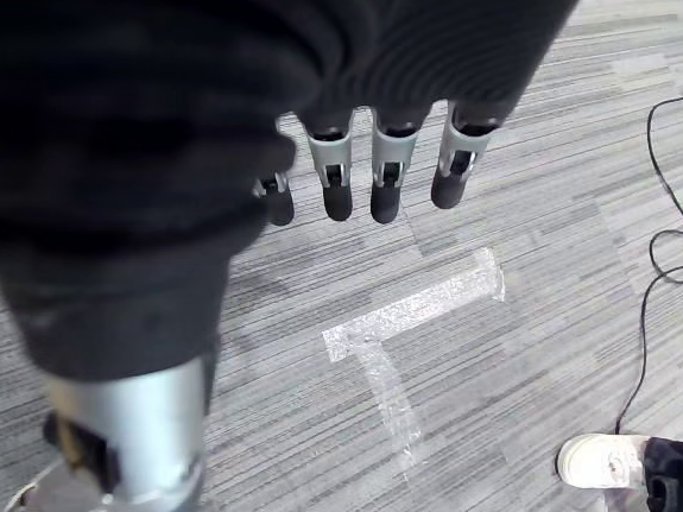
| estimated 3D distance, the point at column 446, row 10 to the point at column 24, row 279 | 3.1 inches. |
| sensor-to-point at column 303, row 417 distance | 21.6 inches. |
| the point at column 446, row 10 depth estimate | 2.6 inches. |
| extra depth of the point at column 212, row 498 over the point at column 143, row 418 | 16.4 inches. |
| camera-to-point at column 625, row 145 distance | 36.7 inches. |
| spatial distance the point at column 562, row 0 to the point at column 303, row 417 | 22.3 inches. |
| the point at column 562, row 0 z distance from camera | 2.8 inches. |
